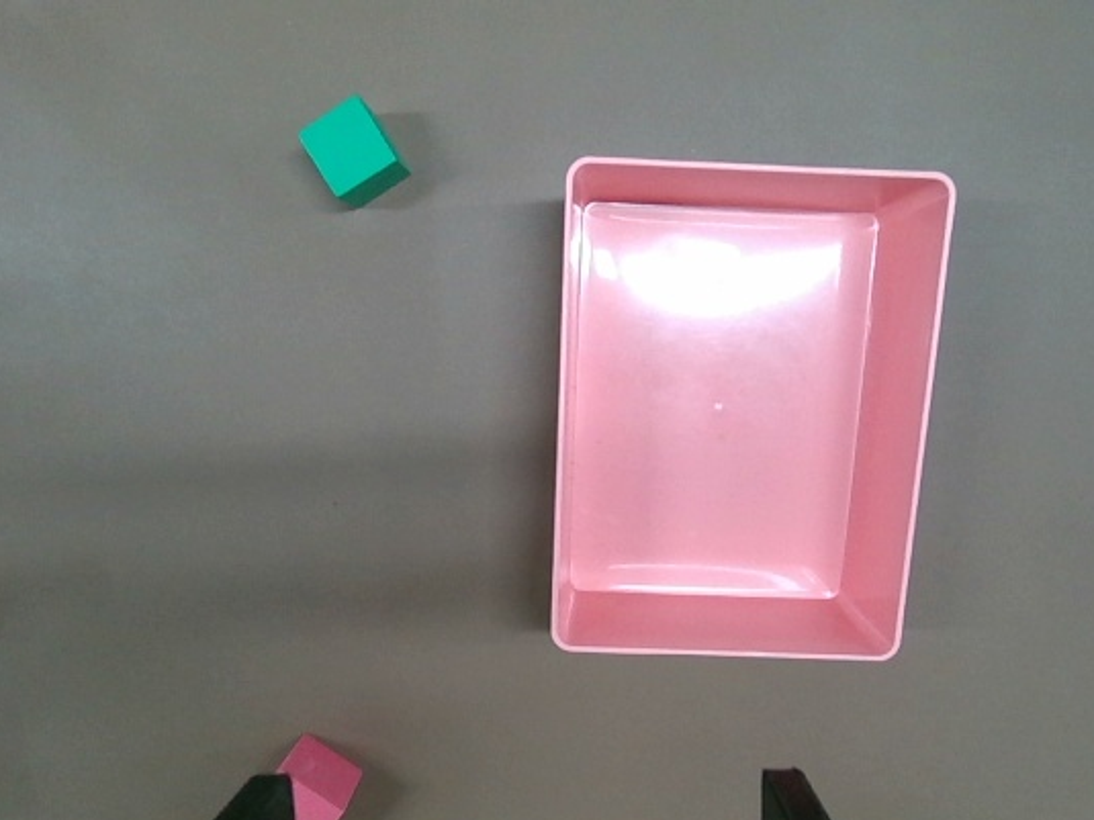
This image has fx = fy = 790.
Find the distance between the glossy pink plastic bin and the camera.
=> 58.8 centimetres
is the glossy pink plastic bin over 50 centimetres wide
=> no
